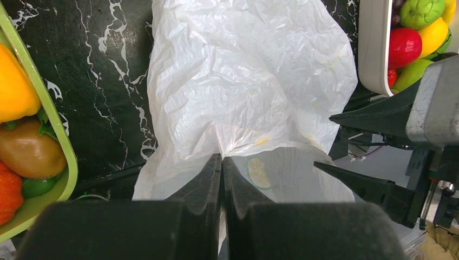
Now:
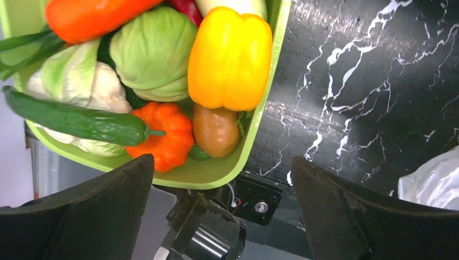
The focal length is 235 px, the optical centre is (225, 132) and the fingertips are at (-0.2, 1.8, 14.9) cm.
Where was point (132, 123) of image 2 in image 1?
out of view
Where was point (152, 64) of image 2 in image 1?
out of view
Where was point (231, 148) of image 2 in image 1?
[62, 158]
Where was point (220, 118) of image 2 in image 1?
[25, 139]
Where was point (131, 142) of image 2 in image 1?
out of view
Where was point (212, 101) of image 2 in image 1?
out of view
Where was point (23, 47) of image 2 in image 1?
out of view
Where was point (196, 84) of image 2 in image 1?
out of view
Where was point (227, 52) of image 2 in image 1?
out of view
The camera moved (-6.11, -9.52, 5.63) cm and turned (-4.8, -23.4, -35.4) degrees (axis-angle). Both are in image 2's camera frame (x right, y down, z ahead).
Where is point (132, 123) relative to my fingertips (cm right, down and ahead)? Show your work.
In image 1: out of view, so can't triangulate
Depth by eye ≈ 22.5 cm
Right of the camera = (x - centre x) * depth / focal length = (132 - 225) * 22.5 / 235 = -8.9 cm
Down from the camera = (y - centre y) * depth / focal length = (123 - 132) * 22.5 / 235 = -0.9 cm
From the fingertips = (right, down, depth) - fingertips = (-8.9, -0.9, 22.5) - (-0.2, 1.8, 14.9) = (-8.7, -2.7, 7.6) cm
Between the fingers? no
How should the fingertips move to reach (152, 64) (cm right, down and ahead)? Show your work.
In image 1: out of view, so can't triangulate
Depth by eye ≈ 21.9 cm
Right of the camera = (x - centre x) * depth / focal length = (152 - 225) * 21.9 / 235 = -6.8 cm
Down from the camera = (y - centre y) * depth / focal length = (64 - 132) * 21.9 / 235 = -6.3 cm
From the fingertips = (right, down, depth) - fingertips = (-6.8, -6.3, 21.9) - (-0.2, 1.8, 14.9) = (-6.6, -8.1, 7.0) cm
Between the fingers? no
